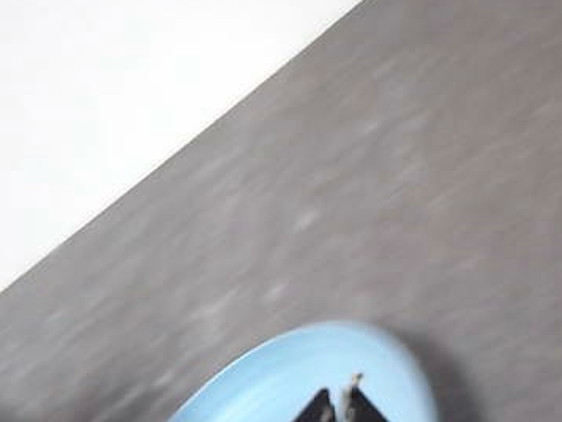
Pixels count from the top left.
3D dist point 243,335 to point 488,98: 21 cm
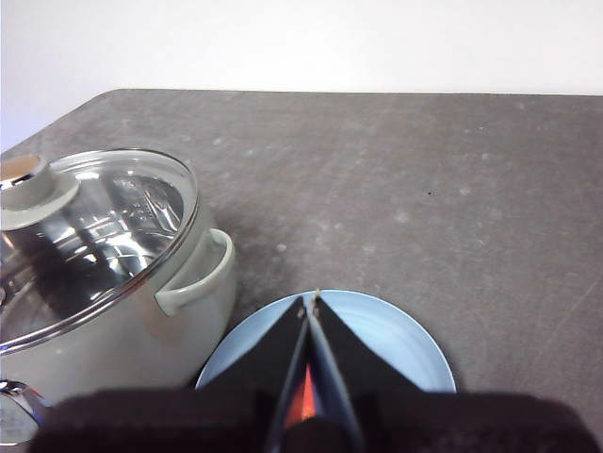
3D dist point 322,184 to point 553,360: 34 cm
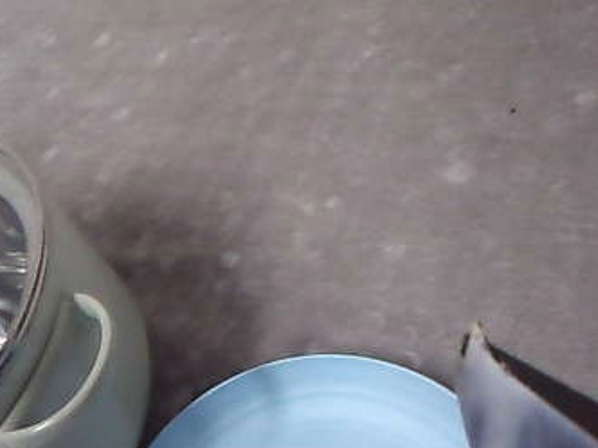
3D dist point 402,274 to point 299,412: 10 cm
